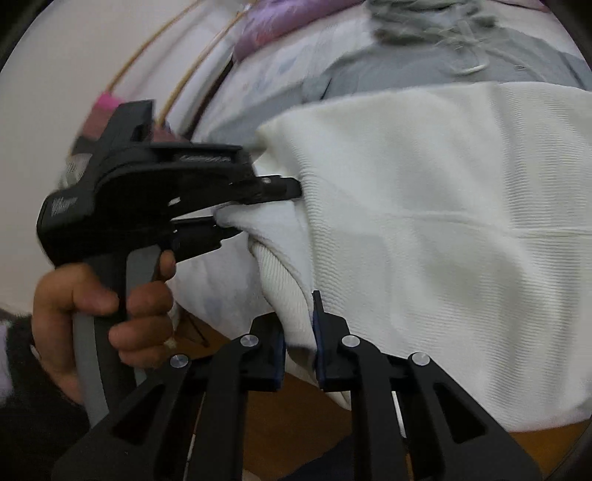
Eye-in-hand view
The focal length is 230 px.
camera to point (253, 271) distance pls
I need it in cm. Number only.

36

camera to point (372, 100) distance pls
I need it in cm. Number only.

19

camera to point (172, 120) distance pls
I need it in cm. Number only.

143

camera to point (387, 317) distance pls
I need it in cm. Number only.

14

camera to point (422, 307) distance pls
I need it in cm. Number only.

13

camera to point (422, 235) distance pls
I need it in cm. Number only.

15

